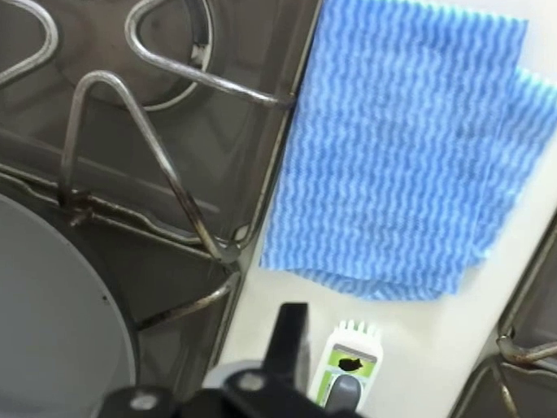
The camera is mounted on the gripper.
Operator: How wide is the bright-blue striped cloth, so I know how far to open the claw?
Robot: 14.1 cm
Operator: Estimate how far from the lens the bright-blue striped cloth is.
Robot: 34.5 cm
